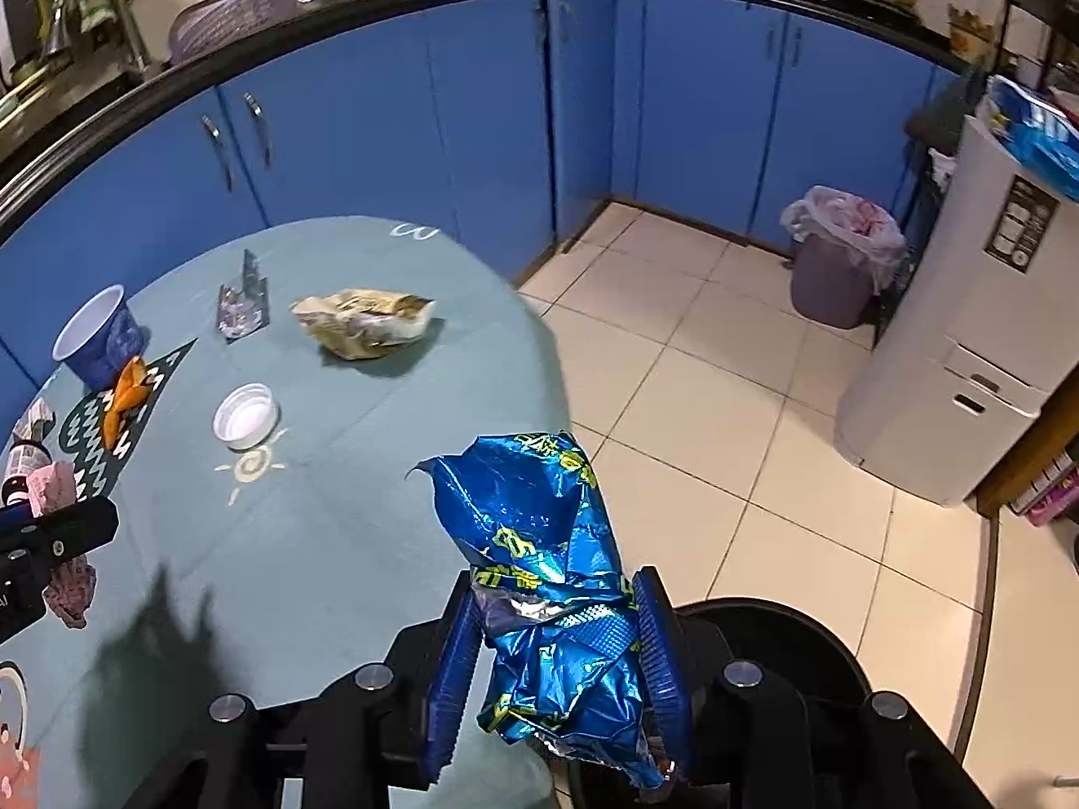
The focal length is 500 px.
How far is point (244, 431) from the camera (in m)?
0.234
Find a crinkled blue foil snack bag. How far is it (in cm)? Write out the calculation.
Location: (519, 502)
Endpoints: (486, 631), (630, 597)
Span in pixels = √((630 - 486)² + (631 - 597)²) = 148 px
Real span ≈ 3.3 cm
Depth = focal length × real span / span in pixels = 500 × 3.3 / 148 = 11.1 cm
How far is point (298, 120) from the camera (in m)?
0.493
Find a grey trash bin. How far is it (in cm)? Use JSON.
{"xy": [832, 292], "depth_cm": 106.6}
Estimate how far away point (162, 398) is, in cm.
26.8
